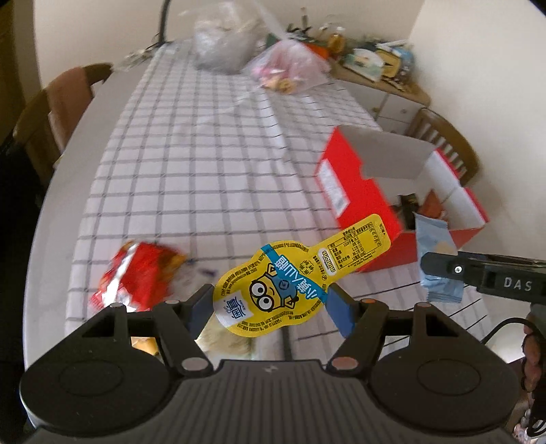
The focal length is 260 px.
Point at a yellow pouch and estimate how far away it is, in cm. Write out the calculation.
Pixel: (283, 286)
Edge pixels: (291, 241), (314, 314)
Apparent size = sqrt((314 - 291)^2 + (314 - 241)^2) = 77 px
Actual size: about 4.6 cm
Depth = focal length * actual size / apparent size = 260 * 4.6 / 77 = 15.5 cm
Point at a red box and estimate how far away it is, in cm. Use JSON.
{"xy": [362, 171], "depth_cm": 32.6}
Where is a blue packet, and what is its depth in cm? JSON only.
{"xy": [433, 235], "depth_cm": 19.9}
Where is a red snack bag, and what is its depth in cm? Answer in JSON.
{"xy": [139, 275], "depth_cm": 23.1}
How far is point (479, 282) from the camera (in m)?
0.13
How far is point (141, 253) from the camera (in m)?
0.24
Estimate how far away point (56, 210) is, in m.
0.29
